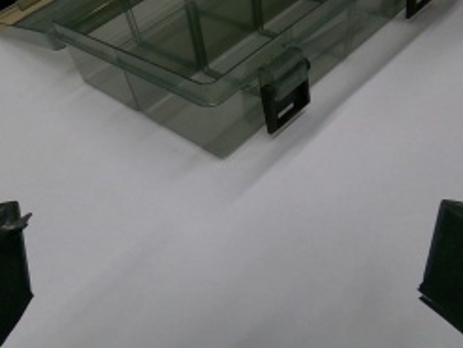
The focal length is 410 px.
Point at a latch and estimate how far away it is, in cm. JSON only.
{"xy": [285, 74], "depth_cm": 17.3}
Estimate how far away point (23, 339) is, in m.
0.151
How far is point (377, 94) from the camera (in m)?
0.197
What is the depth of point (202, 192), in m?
0.180
